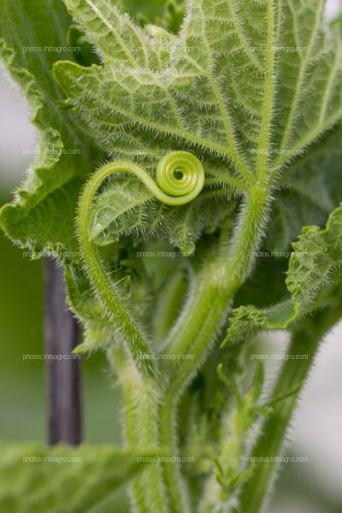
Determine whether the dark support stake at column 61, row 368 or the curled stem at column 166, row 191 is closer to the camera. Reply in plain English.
The curled stem, by the look of it.
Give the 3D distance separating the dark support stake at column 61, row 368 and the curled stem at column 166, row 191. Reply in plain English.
Best guess: 10.8cm.
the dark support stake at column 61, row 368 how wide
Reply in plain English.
Somewhere near 1.3cm.
